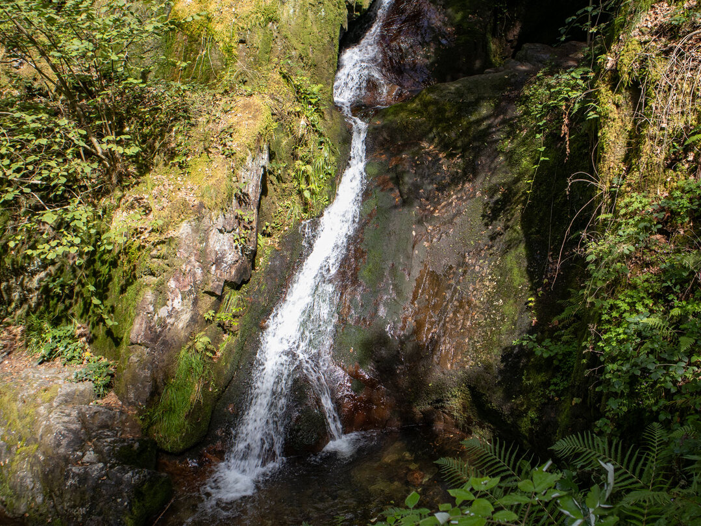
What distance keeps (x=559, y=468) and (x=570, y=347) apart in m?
1.29

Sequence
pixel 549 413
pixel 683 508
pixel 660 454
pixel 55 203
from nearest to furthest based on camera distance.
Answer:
pixel 683 508
pixel 660 454
pixel 549 413
pixel 55 203

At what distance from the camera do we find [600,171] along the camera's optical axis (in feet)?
13.9

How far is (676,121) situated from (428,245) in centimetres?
370

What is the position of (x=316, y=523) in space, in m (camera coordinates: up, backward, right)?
(-2.85, -4.38, -0.35)

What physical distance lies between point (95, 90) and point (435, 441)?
718 centimetres

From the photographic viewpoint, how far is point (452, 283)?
244 inches

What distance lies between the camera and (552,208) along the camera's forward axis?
547 centimetres

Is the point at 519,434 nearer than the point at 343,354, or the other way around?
the point at 519,434

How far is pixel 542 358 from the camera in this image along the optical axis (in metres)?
4.72

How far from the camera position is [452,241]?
6472 millimetres

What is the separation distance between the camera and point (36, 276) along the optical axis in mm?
6772

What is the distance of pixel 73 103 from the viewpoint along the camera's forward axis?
6086 millimetres

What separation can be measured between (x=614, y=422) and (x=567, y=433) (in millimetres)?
758

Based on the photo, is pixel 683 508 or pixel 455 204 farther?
pixel 455 204

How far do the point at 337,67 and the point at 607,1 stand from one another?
648cm

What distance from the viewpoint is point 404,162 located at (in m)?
7.45

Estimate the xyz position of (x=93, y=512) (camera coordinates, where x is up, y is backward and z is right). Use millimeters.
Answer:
(-2716, -4554, -2782)

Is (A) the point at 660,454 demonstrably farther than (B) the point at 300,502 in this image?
No

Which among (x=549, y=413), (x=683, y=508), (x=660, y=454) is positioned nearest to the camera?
(x=683, y=508)

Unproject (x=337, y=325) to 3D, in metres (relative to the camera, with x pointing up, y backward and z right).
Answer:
(-1.02, -6.50, -0.19)

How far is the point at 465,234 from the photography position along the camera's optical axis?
6398 millimetres

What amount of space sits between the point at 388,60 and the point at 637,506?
1067 cm
